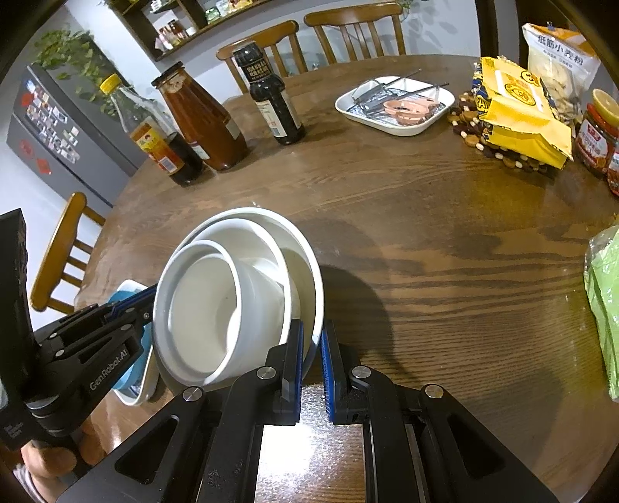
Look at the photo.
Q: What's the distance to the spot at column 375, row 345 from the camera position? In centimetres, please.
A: 16.5 centimeters.
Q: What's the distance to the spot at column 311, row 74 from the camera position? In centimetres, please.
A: 44.0 centimeters.
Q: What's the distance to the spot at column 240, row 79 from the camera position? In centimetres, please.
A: 93.7 centimeters.
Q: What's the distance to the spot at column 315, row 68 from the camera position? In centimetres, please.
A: 100.6 centimeters.
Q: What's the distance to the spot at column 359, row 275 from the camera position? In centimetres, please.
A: 19.4 centimeters.
